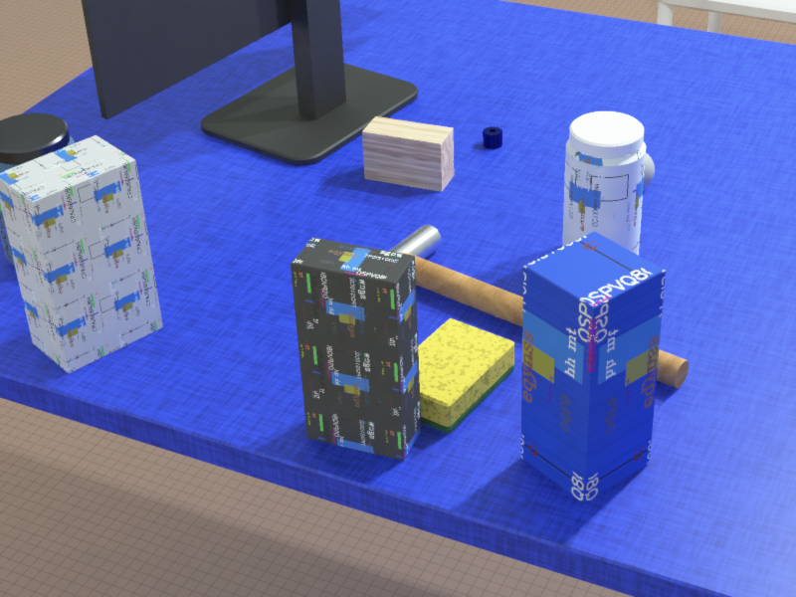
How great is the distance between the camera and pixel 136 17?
134.5 centimetres

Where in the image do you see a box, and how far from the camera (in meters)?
(81, 251), 1.178 meters

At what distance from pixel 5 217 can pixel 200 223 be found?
0.274 metres

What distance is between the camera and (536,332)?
1026 mm

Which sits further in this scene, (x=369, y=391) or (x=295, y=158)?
(x=295, y=158)

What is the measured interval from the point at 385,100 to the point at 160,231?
340mm

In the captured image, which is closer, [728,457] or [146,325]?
[728,457]

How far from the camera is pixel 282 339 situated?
125.4cm

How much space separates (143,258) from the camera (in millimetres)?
1227

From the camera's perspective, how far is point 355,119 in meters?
1.578

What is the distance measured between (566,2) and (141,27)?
2.542 meters

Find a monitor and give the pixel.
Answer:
(269,111)

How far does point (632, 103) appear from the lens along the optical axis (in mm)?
1606

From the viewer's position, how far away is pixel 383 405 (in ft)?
3.566

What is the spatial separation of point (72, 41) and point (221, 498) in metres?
1.857

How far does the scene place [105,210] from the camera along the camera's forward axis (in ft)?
3.866

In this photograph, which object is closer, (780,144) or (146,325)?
(146,325)

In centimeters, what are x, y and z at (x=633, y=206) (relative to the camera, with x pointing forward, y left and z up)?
(128.2, -21.5, 8.4)

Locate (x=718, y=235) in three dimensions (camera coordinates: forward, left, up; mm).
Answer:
(1369, -313, 62)
